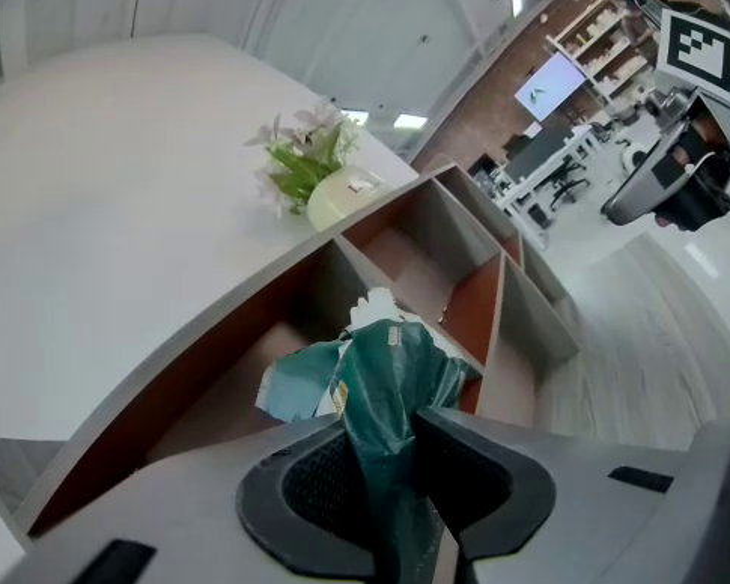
real distance the shelf at (417,217) to the green pack at (387,381) - 43.7 cm
real distance the spot at pixel (422,261) to the spot at pixel (265,139) - 36.6 cm
real distance the spot at pixel (575,310) to the spot at pixel (306,237) - 74.1 cm
real distance the spot at pixel (568,351) to the spot at pixel (509,343) - 16.1 cm
closer one (the shelf at (417,217), the green pack at (387,381)) - the green pack
distant one of the spot at pixel (568,351), the spot at pixel (542,249) - the spot at pixel (542,249)
camera range to the spot at pixel (422,261) - 48.2 cm
farthest of the spot at pixel (509,343) and the spot at pixel (265,139) - the spot at pixel (509,343)
